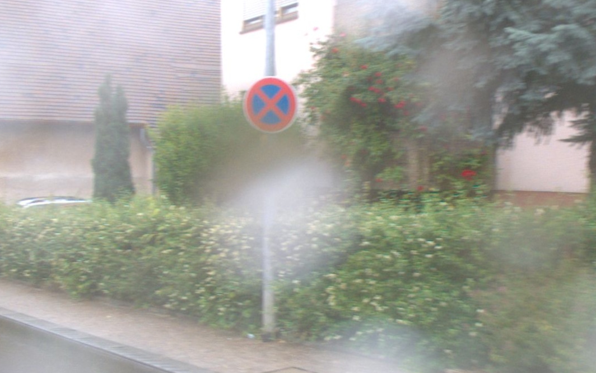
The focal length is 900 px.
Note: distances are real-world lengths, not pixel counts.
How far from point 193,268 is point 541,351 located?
592cm

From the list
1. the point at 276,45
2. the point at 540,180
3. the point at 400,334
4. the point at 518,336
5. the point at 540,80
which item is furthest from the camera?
the point at 276,45

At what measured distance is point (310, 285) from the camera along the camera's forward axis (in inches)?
374

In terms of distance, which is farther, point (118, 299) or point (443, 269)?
point (118, 299)

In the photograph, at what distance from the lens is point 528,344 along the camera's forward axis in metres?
7.02

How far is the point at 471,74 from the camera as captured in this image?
9.87 meters

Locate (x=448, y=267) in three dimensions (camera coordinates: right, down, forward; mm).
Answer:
(1312, 678, 7818)

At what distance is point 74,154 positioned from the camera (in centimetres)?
2976

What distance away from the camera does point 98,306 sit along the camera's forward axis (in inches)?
555

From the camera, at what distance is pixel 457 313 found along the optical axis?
7.70 metres

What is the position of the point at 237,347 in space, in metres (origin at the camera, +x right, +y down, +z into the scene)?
(-0.65, 1.67, 9.88)

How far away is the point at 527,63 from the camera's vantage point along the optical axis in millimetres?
9027

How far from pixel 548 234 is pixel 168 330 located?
5.57 meters

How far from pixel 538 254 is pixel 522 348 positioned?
33.8 inches

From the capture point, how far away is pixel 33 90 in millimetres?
29308

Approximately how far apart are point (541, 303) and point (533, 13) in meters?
4.29

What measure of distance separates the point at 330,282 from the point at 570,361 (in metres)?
3.34

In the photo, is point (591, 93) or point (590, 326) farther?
point (591, 93)

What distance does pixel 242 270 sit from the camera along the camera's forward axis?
10422 mm

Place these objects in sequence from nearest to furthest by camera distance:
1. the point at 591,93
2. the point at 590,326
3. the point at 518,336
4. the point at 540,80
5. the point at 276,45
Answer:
1. the point at 590,326
2. the point at 518,336
3. the point at 540,80
4. the point at 591,93
5. the point at 276,45

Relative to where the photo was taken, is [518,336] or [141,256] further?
[141,256]

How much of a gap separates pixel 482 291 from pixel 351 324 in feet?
6.97

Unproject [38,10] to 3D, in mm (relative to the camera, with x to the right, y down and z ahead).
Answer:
(-8848, -5708, 31896)
